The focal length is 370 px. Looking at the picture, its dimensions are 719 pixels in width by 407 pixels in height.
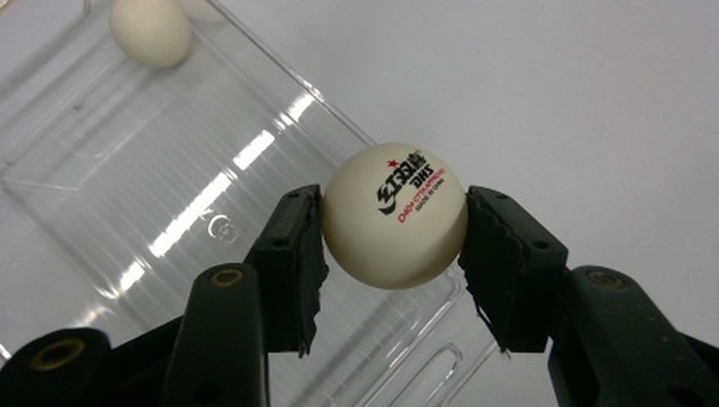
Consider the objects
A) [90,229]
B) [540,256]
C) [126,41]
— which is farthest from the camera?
[90,229]

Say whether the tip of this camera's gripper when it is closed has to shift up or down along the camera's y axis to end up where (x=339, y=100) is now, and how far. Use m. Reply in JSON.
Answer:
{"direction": "up", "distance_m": 0.072}

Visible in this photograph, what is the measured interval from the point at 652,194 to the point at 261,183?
0.798 feet

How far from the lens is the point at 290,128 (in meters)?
0.227

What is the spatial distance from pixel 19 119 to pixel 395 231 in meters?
0.260

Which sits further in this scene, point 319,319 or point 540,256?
point 319,319

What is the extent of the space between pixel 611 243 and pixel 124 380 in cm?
25.6

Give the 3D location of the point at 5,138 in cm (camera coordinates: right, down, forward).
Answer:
(-21.4, -4.0, 22.1)

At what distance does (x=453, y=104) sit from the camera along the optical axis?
0.760ft

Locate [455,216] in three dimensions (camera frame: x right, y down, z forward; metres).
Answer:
(0.025, 0.003, 0.095)

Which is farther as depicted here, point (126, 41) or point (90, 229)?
point (90, 229)

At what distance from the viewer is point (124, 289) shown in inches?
8.43

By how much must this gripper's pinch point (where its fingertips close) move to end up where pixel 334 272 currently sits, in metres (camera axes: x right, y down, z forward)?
(-0.024, 0.033, 0.105)

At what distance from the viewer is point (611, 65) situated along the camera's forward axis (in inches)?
9.35

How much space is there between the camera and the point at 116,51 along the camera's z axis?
0.228 meters

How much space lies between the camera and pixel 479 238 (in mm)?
93

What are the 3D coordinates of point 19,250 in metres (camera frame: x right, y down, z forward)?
(-0.200, 0.027, 0.215)

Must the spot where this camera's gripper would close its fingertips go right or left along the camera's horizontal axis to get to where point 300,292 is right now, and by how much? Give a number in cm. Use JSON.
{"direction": "left", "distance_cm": 2.2}

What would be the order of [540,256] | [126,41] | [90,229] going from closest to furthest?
[540,256] < [126,41] < [90,229]

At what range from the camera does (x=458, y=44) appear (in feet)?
0.774

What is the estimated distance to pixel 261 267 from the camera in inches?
2.92

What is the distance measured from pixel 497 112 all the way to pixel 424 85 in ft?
0.161

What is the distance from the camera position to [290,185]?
223mm

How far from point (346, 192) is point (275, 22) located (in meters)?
0.185

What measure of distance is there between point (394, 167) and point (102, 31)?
23.9 cm

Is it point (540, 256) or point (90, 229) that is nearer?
point (540, 256)

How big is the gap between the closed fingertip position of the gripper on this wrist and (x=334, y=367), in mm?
134
